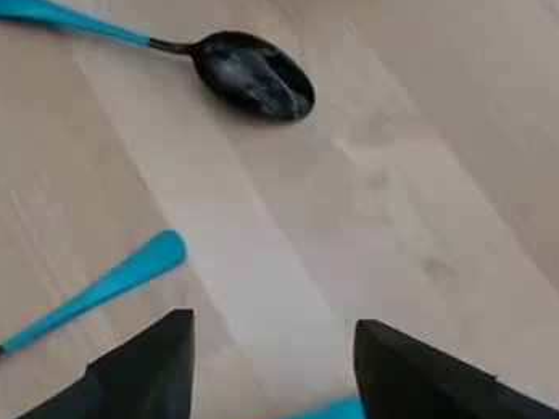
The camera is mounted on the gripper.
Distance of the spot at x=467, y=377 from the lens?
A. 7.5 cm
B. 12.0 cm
A
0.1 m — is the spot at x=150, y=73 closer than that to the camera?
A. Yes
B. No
B
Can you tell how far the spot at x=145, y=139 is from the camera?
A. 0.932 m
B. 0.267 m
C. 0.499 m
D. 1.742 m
B
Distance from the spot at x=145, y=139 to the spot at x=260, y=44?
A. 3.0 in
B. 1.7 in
A
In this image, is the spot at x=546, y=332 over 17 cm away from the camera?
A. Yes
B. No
A
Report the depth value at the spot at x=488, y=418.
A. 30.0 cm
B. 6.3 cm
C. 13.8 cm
B
